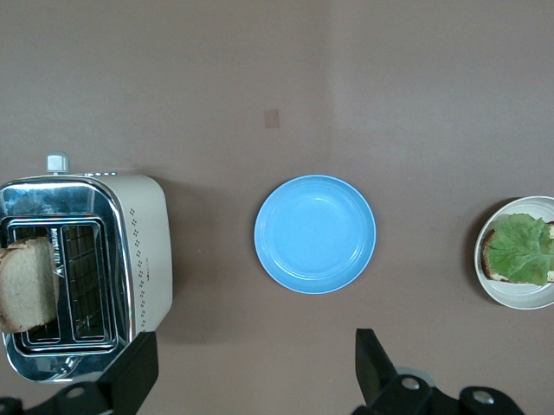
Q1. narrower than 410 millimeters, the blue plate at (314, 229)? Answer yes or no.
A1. Yes

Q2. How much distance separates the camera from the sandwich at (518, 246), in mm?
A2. The camera is 551 millimeters from the sandwich at (518, 246).

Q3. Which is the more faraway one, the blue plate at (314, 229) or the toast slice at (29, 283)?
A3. The blue plate is farther.

